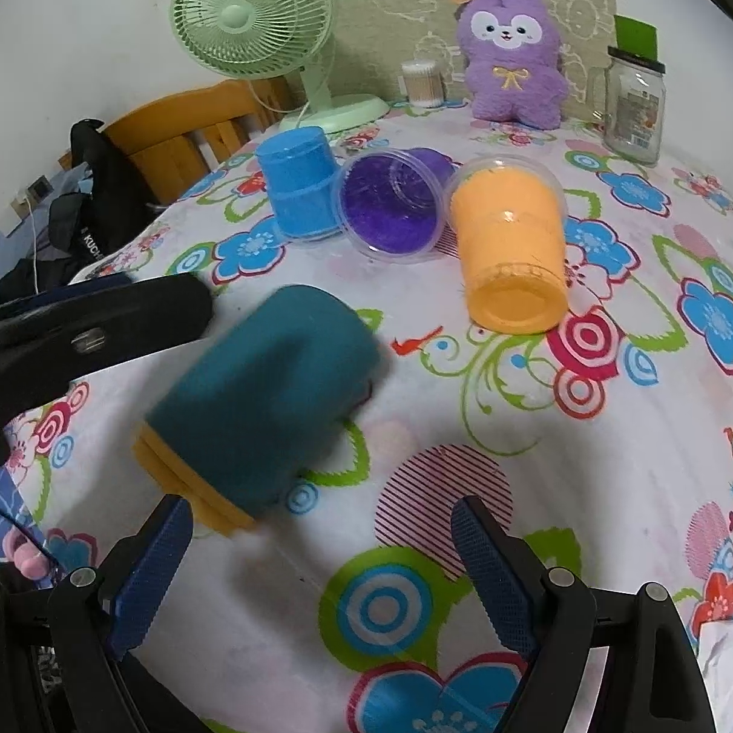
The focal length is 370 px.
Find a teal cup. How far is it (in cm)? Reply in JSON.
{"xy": [258, 397], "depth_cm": 14.4}
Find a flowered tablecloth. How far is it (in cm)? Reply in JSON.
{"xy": [595, 470], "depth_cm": 13.3}
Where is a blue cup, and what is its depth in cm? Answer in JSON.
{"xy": [299, 186], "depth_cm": 23.3}
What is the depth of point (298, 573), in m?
0.150
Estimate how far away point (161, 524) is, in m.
0.092
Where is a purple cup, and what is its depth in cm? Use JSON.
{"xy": [394, 204], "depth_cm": 24.7}
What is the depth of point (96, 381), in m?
0.265
